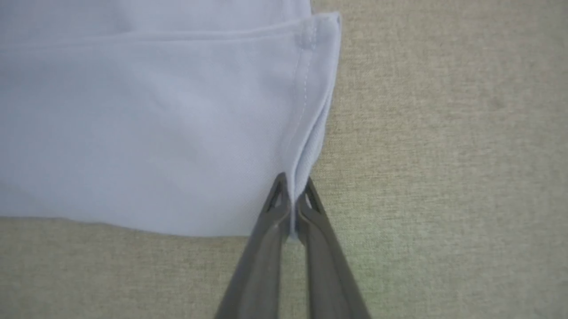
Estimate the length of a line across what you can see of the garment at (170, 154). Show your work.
Actual size ≈ 11.1 cm
Endpoints: (167, 25), (172, 233)
Size in pixels = √((172 − 167)² + (233 − 25)²) = 208 px
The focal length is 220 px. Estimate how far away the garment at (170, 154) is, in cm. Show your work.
Depth = focal length × actual size / size in pixels = 220 × 11.1 / 208 = 11.7 cm
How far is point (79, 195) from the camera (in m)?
0.113
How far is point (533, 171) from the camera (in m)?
0.108
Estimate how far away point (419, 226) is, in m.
0.108
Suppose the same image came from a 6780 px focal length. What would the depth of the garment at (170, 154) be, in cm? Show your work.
Depth = focal length × actual size / size in pixels = 6780 × 11.1 / 208 = 361.8 cm
